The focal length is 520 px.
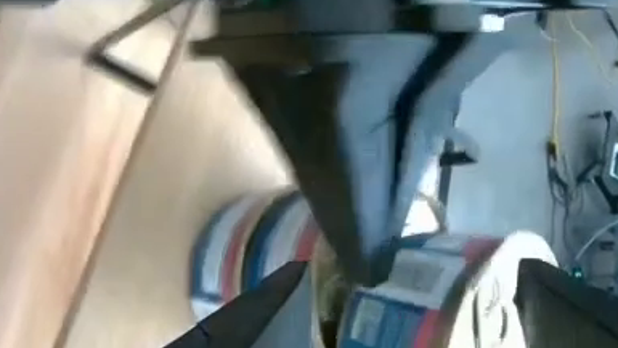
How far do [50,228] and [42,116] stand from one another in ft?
0.229

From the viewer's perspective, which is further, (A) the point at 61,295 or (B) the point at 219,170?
(A) the point at 61,295

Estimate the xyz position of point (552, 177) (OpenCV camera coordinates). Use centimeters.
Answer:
(138.4, 1.6, 278.9)

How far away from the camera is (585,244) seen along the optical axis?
294.5 cm

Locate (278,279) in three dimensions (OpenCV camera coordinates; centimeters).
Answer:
(-0.5, 1.9, 9.4)

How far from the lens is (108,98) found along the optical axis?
370 mm

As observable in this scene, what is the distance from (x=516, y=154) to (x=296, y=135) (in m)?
2.621

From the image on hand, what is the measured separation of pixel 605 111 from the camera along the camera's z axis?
338.5 cm

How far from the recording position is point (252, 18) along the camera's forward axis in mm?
110

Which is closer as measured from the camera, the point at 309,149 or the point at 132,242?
the point at 309,149

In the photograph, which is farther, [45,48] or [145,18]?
[145,18]

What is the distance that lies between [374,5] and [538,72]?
298.4cm

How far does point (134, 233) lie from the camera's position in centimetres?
21.8

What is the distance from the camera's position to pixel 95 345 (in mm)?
203

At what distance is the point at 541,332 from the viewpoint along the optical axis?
0.087 meters

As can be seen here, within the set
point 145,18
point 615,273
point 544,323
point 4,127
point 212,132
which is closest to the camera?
point 544,323

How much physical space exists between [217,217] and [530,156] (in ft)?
8.766

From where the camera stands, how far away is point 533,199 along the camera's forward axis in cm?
260.3

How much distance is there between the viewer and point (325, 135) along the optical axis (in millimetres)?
128

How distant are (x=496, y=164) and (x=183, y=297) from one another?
7.753 feet

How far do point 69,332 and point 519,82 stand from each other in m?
2.728

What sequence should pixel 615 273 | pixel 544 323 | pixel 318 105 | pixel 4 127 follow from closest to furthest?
1. pixel 544 323
2. pixel 318 105
3. pixel 4 127
4. pixel 615 273

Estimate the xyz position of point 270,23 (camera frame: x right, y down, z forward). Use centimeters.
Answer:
(-0.7, -3.1, 10.9)
